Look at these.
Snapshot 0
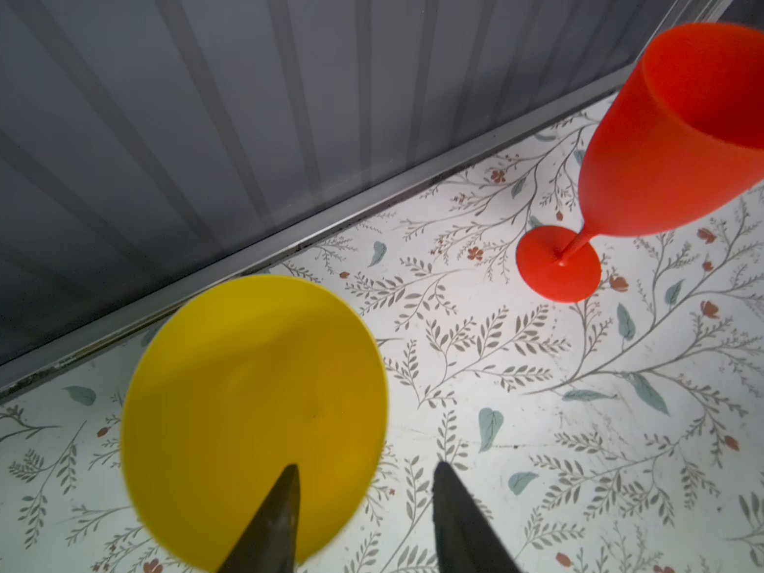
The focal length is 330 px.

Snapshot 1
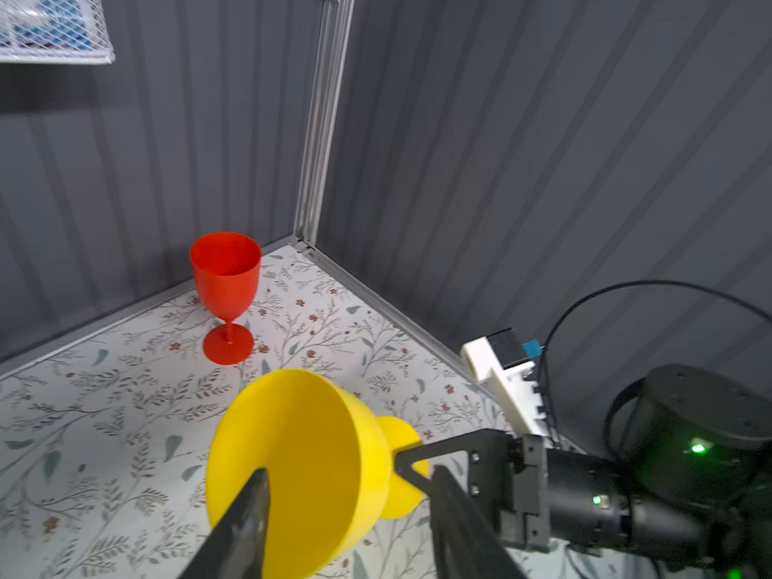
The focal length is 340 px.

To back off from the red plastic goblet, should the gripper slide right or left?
right
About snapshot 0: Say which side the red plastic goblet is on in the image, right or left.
right
